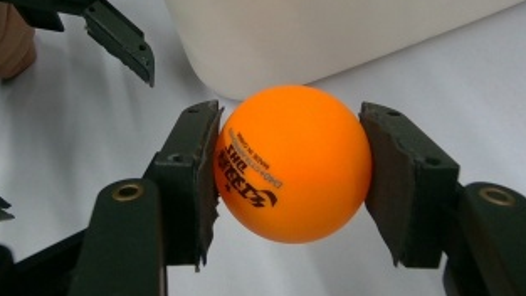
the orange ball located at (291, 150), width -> 3.2 cm
